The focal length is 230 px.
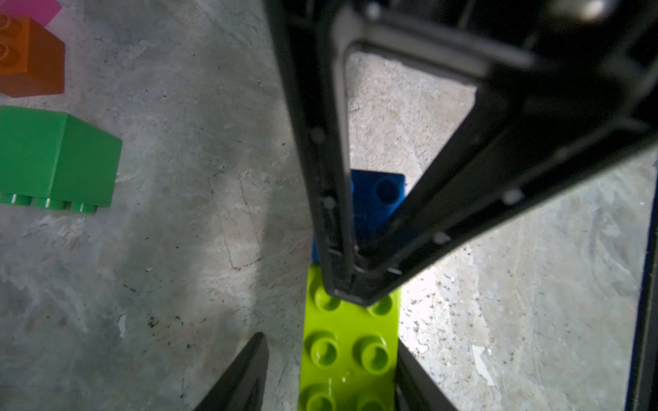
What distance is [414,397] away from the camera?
2.58 inches

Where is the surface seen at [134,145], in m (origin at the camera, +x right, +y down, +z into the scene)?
(-0.116, -0.037, 0.140)

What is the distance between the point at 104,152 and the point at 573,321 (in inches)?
10.93

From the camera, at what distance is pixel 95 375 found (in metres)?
0.126

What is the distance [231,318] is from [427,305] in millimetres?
111

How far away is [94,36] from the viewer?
14.8cm

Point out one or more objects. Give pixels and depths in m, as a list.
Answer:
- lime brick (346, 359): 0.076 m

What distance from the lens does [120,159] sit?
139mm

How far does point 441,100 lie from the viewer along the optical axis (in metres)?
0.144

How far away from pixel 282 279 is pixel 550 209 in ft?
0.538

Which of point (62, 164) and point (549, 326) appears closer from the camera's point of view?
point (62, 164)

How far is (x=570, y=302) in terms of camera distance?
0.133 m

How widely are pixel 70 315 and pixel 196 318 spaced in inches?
2.77

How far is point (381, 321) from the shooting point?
76 millimetres

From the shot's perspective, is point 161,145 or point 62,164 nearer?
point 62,164

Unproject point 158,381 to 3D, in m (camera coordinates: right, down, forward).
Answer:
(-0.091, 0.088, 0.126)

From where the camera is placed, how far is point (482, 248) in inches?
5.29
